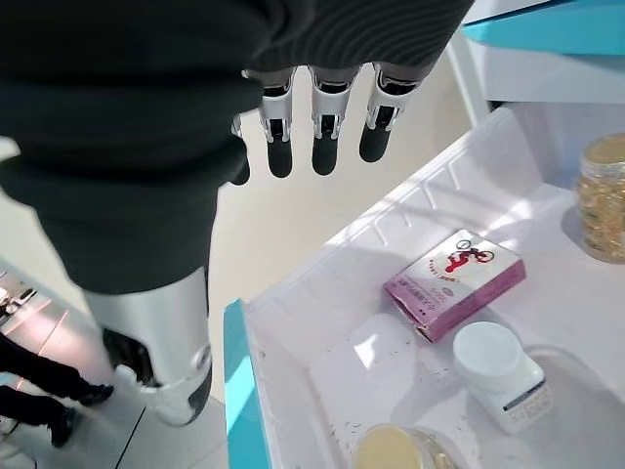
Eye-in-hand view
- Is the white-capped bottle at x=498, y=366 less than 80 mm out from the lens? Answer in JSON.
- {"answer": false}
- Range to pixel x=486, y=136? Answer in millimeters. Answer in JSON.
- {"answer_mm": 293}
- depth of the pink box at x=455, y=282
Answer in millimeters. Answer in JSON.
- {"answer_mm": 281}
